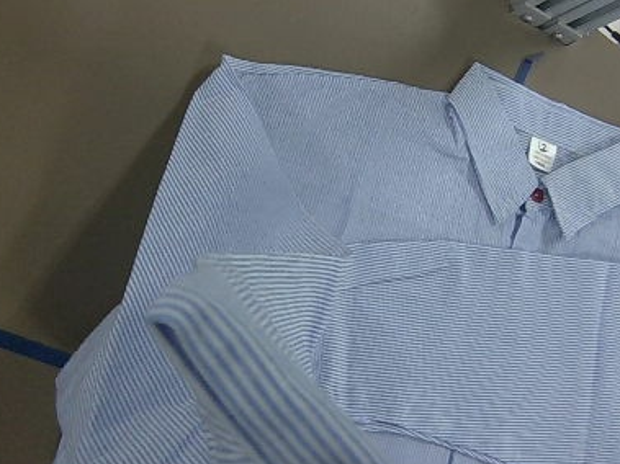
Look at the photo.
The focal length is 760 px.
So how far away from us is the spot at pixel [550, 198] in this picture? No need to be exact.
0.60 meters

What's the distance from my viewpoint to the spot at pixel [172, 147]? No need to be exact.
0.51 meters

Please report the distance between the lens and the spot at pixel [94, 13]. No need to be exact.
0.50 meters

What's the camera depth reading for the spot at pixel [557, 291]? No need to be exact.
0.61 meters

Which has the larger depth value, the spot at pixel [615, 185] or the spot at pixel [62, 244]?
The spot at pixel [615, 185]

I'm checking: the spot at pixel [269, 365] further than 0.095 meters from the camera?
Yes

